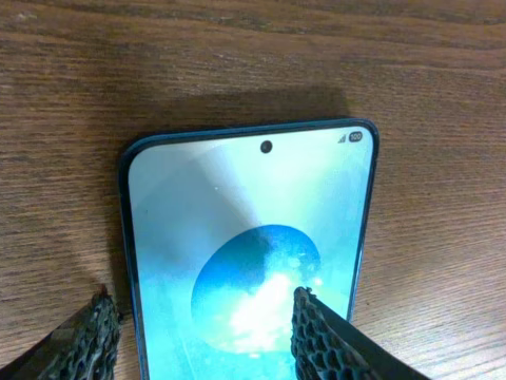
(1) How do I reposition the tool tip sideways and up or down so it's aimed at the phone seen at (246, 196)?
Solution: 0.5 inches to the right, 1.2 inches up
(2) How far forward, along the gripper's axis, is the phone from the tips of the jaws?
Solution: 0.4 inches
